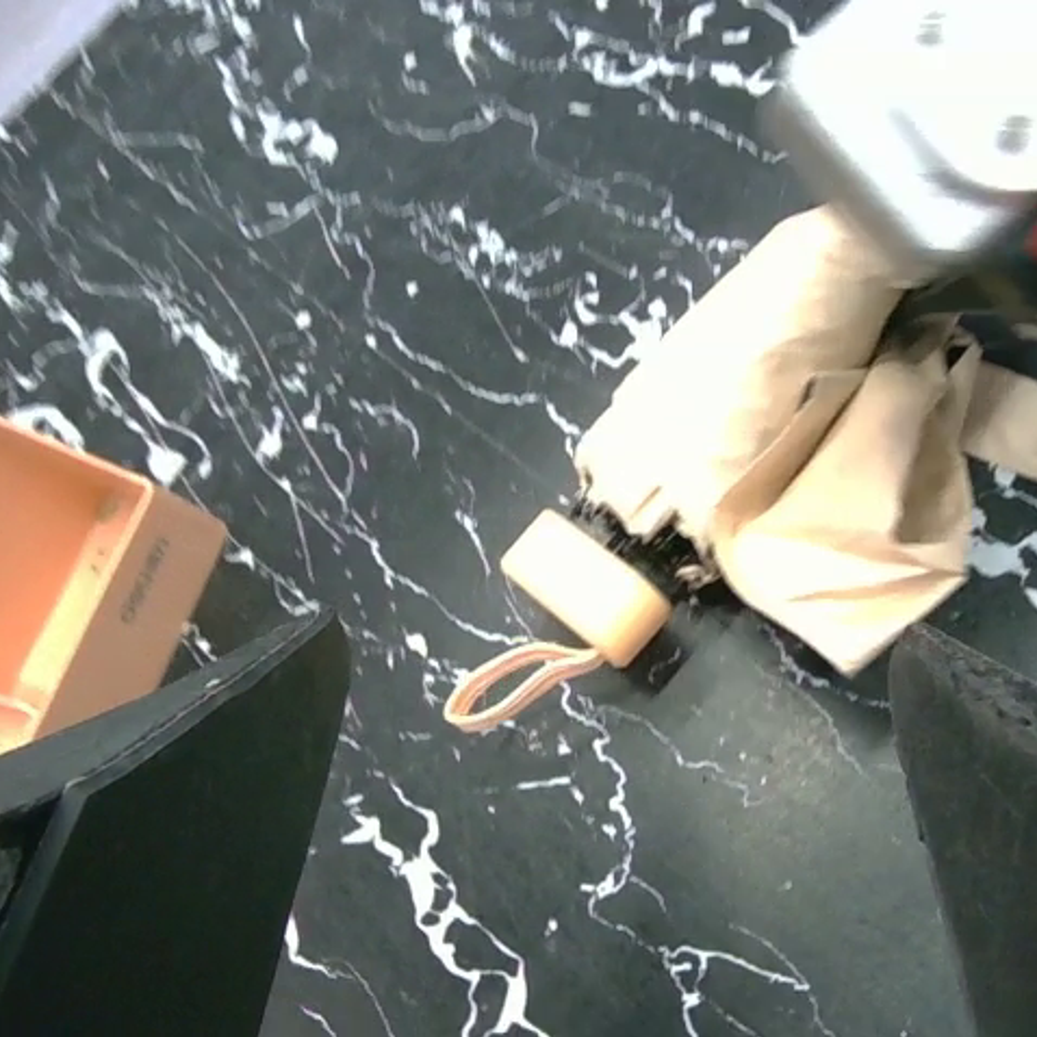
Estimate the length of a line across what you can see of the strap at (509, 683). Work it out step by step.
Real span ≈ 4.4 cm
Edges: (448, 719), (568, 649)
Span in pixels = √((568 − 448)² + (719 − 649)²) = 139 px
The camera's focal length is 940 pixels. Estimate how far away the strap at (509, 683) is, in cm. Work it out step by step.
Distance from the camera = focal length × real span / span in pixels = 940 × 4.4 / 139 = 29.8 cm
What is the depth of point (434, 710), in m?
0.308
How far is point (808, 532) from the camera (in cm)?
23.6
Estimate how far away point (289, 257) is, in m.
0.398
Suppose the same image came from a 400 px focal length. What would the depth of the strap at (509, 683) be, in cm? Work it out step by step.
Distance from the camera = focal length × real span / span in pixels = 400 × 4.4 / 139 = 12.7 cm
